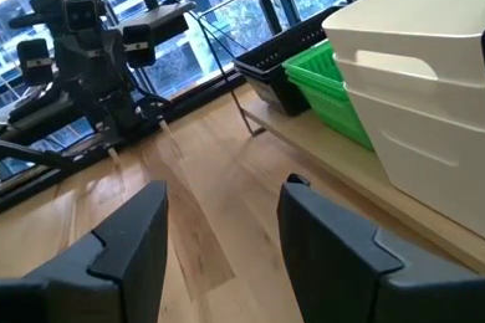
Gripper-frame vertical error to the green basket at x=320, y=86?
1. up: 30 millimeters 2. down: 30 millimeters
2
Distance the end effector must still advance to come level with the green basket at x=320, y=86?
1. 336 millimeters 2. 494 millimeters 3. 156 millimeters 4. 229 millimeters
4
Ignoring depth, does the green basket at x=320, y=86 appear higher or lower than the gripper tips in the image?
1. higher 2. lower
1
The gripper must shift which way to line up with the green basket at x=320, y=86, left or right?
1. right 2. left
1
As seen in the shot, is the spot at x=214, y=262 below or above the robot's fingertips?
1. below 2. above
1
